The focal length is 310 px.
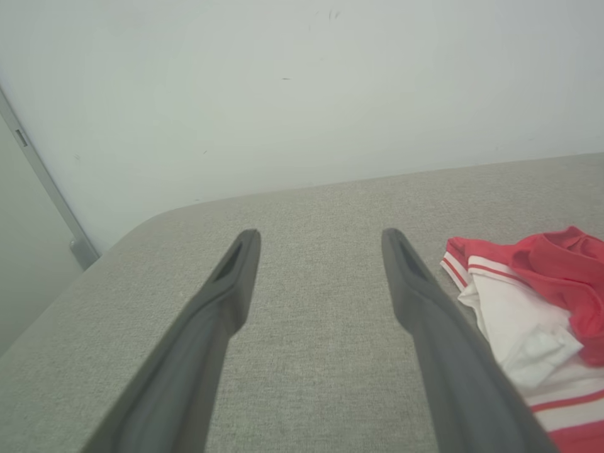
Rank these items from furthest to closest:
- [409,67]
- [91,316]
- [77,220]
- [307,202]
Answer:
[77,220]
[409,67]
[307,202]
[91,316]

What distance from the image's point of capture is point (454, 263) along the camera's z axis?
25.6cm

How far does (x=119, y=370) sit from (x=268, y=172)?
49.8 centimetres

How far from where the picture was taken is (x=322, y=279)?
11.71 inches

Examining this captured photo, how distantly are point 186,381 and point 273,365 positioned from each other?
0.18m

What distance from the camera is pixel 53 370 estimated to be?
0.942 feet

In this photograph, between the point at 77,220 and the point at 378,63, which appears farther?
the point at 77,220

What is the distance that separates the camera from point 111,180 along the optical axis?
0.76 metres

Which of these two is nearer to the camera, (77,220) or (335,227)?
(335,227)

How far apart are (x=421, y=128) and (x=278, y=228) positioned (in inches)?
15.60

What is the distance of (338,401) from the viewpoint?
0.20 metres

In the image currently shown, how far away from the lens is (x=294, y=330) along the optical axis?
255mm

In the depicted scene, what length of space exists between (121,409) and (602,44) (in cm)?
80.5

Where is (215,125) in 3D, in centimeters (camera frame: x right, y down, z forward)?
(-17.9, -21.2, 65.6)

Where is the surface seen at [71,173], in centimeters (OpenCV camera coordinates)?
(-54.3, -12.5, 76.2)

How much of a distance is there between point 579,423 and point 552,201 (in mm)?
259

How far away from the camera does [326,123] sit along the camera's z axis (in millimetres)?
621

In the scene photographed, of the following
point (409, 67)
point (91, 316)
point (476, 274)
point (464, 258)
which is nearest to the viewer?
point (476, 274)

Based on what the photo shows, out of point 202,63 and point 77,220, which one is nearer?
point 202,63

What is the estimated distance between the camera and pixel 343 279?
0.954 ft

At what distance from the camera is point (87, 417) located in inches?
9.33

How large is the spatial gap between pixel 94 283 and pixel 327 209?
0.31 meters

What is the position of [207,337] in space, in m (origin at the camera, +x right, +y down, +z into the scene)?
(-0.022, 0.026, 0.074)
